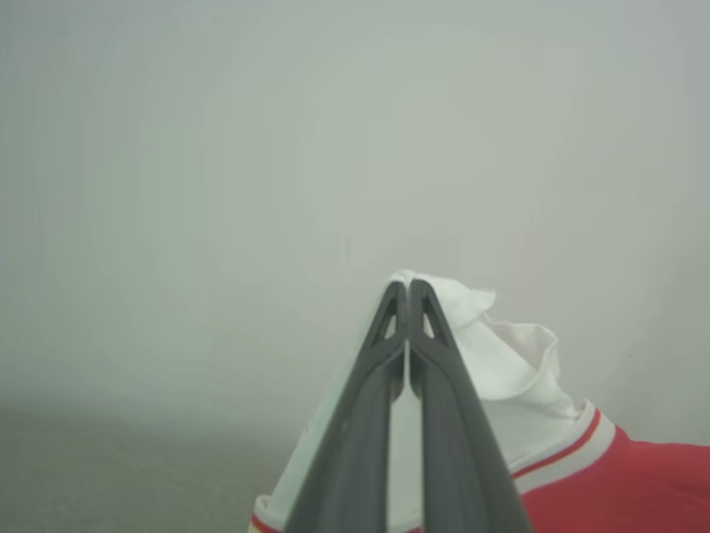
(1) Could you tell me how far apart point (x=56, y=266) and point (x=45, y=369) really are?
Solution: 15.1 cm
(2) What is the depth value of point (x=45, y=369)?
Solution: 53.4 cm
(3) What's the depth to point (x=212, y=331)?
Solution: 54.6 cm
